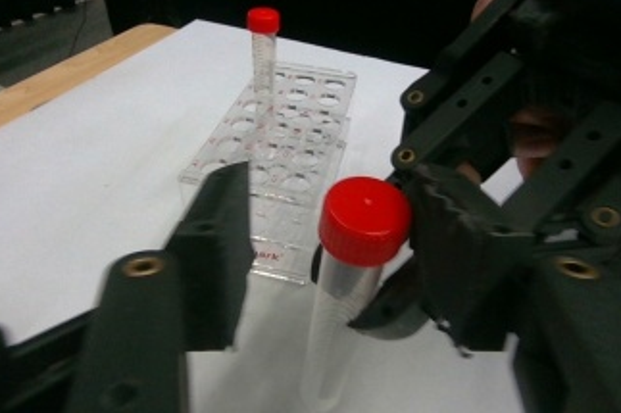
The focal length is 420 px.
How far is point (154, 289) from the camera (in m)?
0.07
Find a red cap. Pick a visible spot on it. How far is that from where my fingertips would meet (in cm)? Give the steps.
Where the fingertips would meet: at (329, 210), depth ~ 11.4 cm
Red cap: at (366, 206), depth ~ 9.8 cm
Ahead = object depth - fingertip depth = 9.8 - 11.4 = -1.6 cm
Right of the fingertips ~ 0.7 cm
Down from the fingertips ~ -0.2 cm
Distance = sqrt(ahead**2 + right**2 + down**2) = sqrt((-1.6)**2 + 0.7**2 + (-0.2)**2) = 1.8 cm
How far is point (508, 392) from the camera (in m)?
0.22
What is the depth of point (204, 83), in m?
0.46
